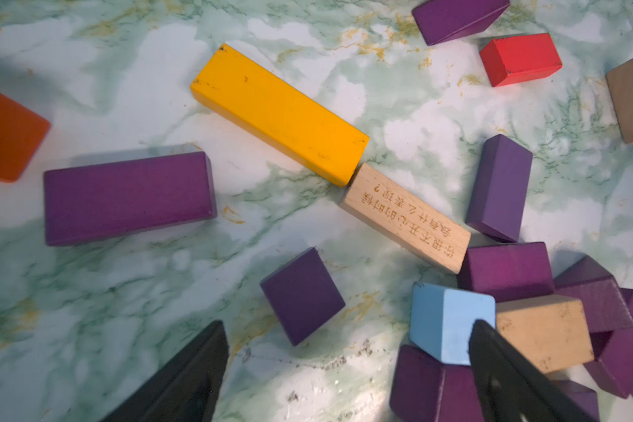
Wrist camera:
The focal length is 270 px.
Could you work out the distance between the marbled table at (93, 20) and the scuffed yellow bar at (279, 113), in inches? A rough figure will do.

Around 4 in.

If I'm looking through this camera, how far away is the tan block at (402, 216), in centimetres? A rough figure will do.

Around 15 cm.

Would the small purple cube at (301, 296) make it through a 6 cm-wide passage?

Yes.

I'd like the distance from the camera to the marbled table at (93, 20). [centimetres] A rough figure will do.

Around 14 cm.

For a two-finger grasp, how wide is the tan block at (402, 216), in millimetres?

Around 27 mm.

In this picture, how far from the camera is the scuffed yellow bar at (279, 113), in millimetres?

Around 140 mm.

